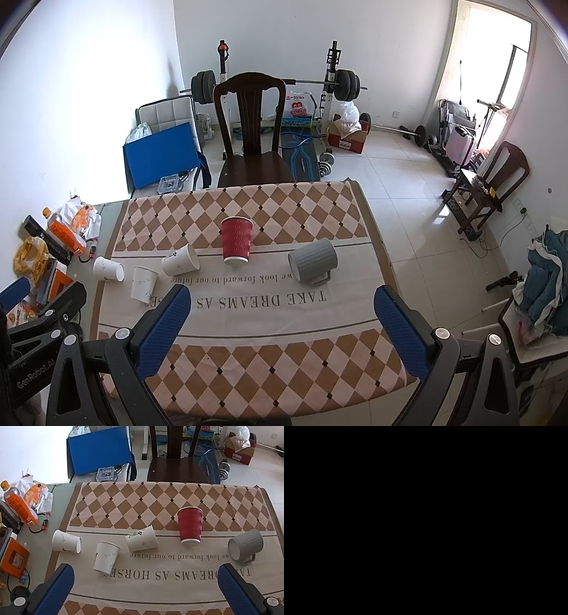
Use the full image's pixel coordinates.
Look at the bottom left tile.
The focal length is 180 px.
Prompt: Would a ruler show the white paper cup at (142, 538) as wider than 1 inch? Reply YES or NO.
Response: YES

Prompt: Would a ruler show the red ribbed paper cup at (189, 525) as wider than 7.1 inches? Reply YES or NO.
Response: NO

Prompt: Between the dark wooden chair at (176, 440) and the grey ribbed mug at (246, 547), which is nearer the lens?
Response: the grey ribbed mug

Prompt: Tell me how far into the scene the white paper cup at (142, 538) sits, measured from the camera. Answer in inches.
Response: 20.9 inches

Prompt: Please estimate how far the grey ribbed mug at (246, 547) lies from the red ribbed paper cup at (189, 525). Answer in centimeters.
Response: 19.9 centimeters

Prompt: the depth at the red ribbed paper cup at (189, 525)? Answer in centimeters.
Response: 54.1 centimeters

